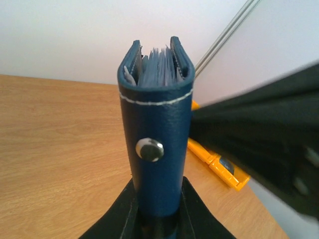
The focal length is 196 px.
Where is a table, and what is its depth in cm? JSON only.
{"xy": [60, 164], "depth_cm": 38.3}
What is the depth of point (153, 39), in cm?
61.8
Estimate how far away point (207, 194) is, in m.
0.556
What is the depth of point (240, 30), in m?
0.748
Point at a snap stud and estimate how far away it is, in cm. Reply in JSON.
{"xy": [150, 150], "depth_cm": 4.7}
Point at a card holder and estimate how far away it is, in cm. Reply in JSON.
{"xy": [157, 125], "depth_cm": 4.4}
